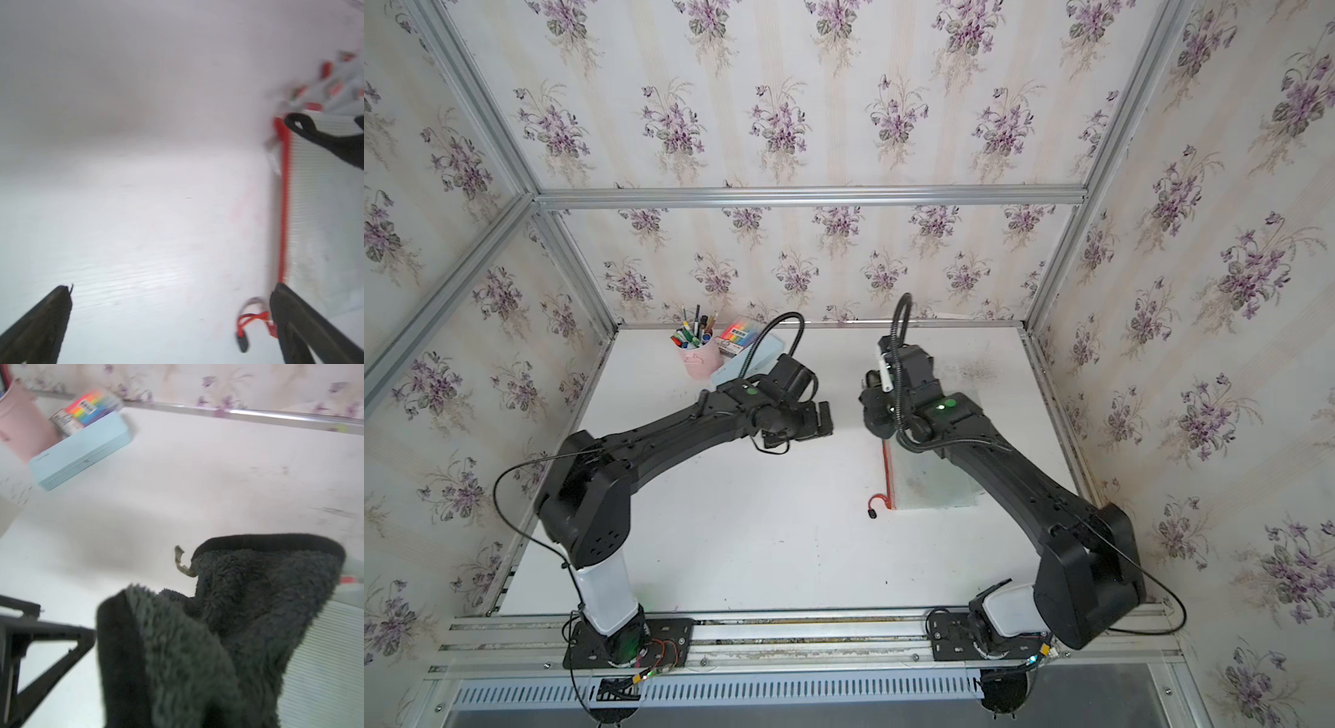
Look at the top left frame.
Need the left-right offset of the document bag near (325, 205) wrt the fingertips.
Right: 19.8 cm
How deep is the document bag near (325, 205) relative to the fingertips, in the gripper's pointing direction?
Roughly 15.8 cm
